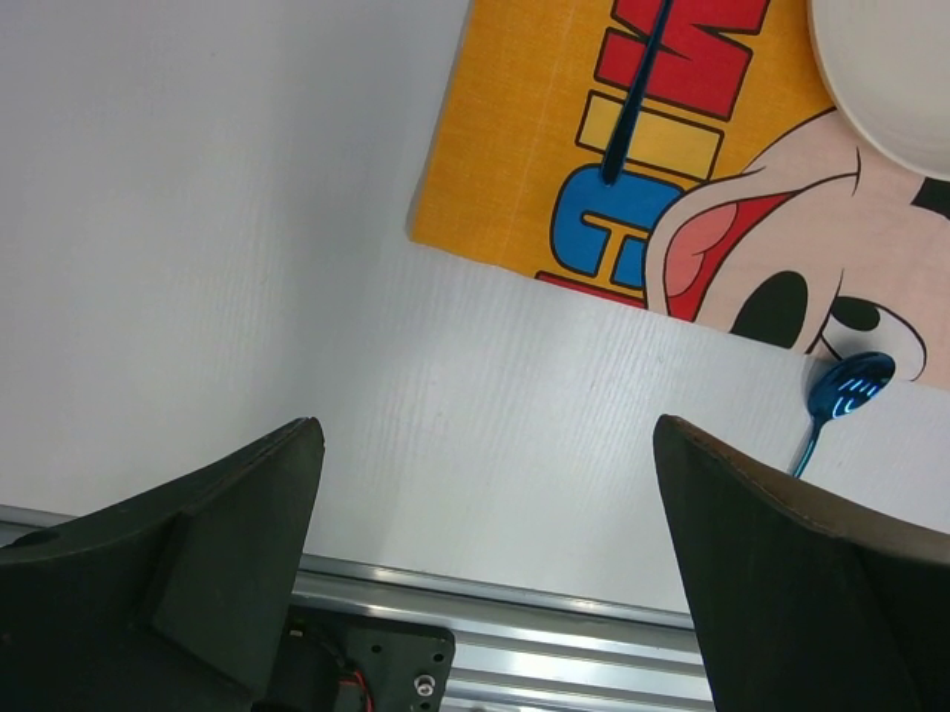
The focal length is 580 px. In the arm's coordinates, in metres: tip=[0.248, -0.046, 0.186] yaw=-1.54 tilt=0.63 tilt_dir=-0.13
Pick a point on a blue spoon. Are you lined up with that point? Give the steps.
Blue spoon: at (855, 378)
Spot straight below the gripper: (454, 314)
Offset right in the picture ≈ 0.227 m
Offset up in the picture ≈ -0.039 m
Picture right, in the arm's axes = (cos(yaw), sin(yaw)) = (cos(-1.54), sin(-1.54)) = (0.031, -1.000)
Picture up, in the arm's axes = (-sin(yaw), cos(yaw)) = (1.000, 0.031)
Move = offset right × picture right + offset up × picture up = 0.227 × (0.031, -1.000) + (-0.039) × (1.000, 0.031) = (-0.032, -0.228) m
New position = tip + move = (0.248, -0.046) + (-0.032, -0.228) = (0.216, -0.274) m
Length of the move = √((-0.032)² + (-0.228)²) = 0.230 m
Lined up (within 0.02 m)? 0.230 ≥ 0.02, so no
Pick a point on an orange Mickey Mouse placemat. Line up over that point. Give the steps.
Orange Mickey Mouse placemat: at (753, 221)
Spot straight below the gripper: (454, 314)
Offset right in the picture ≈ 0.163 m
Offset up in the picture ≈ 0.048 m
Picture right, in the arm's axes = (cos(yaw), sin(yaw)) = (cos(-1.54), sin(-1.54)) = (0.031, -1.000)
Picture up, in the arm's axes = (-sin(yaw), cos(yaw)) = (1.000, 0.031)
Move = offset right × picture right + offset up × picture up = 0.163 × (0.031, -1.000) + 0.048 × (1.000, 0.031) = (0.053, -0.162) m
New position = tip + move = (0.248, -0.046) + (0.053, -0.162) = (0.301, -0.208) m
Length of the move = √(0.053² + (-0.162)²) = 0.170 m
Lined up already (within 0.02 m)? 0.170 ≥ 0.02, so no
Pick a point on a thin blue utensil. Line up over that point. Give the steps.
Thin blue utensil: at (618, 147)
Spot straight below the gripper: (454, 314)
Offset right in the picture ≈ 0.086 m
Offset up in the picture ≈ 0.085 m
Picture right, in the arm's axes = (cos(yaw), sin(yaw)) = (cos(-1.54), sin(-1.54)) = (0.031, -1.000)
Picture up, in the arm's axes = (-sin(yaw), cos(yaw)) = (1.000, 0.031)
Move = offset right × picture right + offset up × picture up = 0.086 × (0.031, -1.000) + 0.085 × (1.000, 0.031) = (0.088, -0.083) m
New position = tip + move = (0.248, -0.046) + (0.088, -0.083) = (0.336, -0.129) m
Length of the move = √(0.088² + (-0.083)²) = 0.121 m
Lined up already (within 0.02 m)? 0.121 ≥ 0.02, so no
